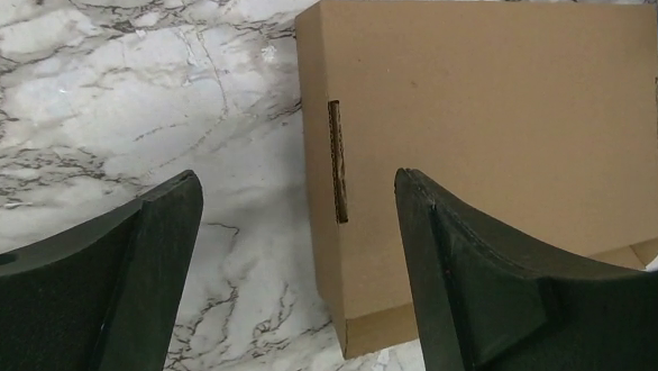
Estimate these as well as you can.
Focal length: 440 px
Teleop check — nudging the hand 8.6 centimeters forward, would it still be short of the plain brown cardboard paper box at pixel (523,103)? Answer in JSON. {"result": false}
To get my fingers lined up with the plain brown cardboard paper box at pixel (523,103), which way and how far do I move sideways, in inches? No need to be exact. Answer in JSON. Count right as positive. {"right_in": 4}
